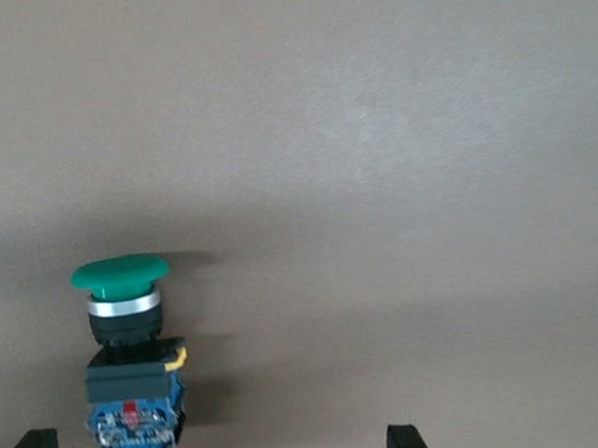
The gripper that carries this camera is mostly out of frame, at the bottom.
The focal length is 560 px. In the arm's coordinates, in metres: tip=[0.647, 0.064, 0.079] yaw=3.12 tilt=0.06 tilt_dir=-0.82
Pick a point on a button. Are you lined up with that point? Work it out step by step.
Button: at (128, 356)
Where the gripper would land: (242, 352)
Gap right in the picture ≈ -0.044 m
Gap up in the picture ≈ 0.006 m
Picture right, in the arm's axes = (cos(yaw), sin(yaw)) = (cos(3.12), sin(3.12)) = (-1.000, 0.022)
Picture up, in the arm's axes = (-sin(yaw), cos(yaw)) = (-0.022, -1.000)
Move = gap right · picture right + gap up · picture up = -0.044 · (-1.000, 0.022) + 0.006 · (-0.022, -1.000) = (0.044, -0.007) m
Goal = tip + move = (0.647, 0.064) + (0.044, -0.007) = (0.691, 0.057) m
Length of the move = √(0.044² + (-0.007)²) = 0.045 m
Lined up (within 0.02 m)? 0.045 ≥ 0.02, so no
